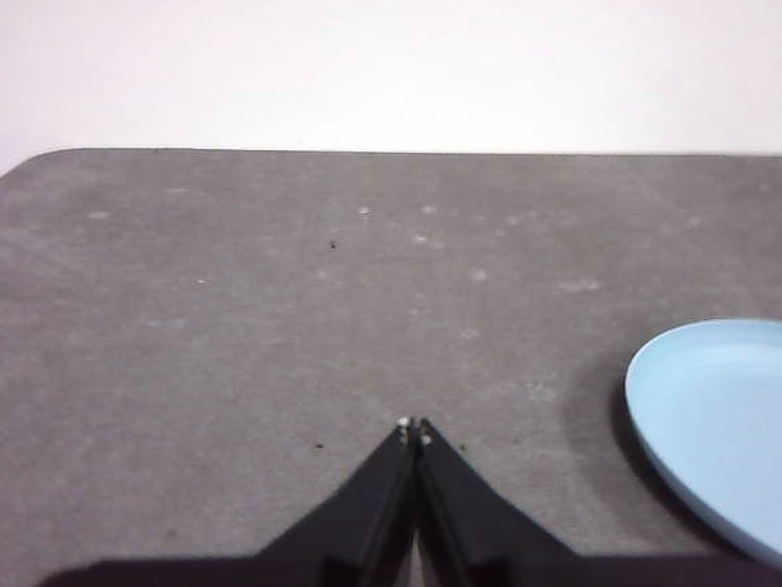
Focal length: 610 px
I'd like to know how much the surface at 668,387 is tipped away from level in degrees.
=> about 34 deg
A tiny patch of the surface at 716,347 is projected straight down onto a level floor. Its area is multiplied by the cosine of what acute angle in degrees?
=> about 44 deg
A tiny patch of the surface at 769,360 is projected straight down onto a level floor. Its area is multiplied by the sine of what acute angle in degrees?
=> about 62 deg
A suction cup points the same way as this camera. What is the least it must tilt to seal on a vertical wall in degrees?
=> about 29 deg
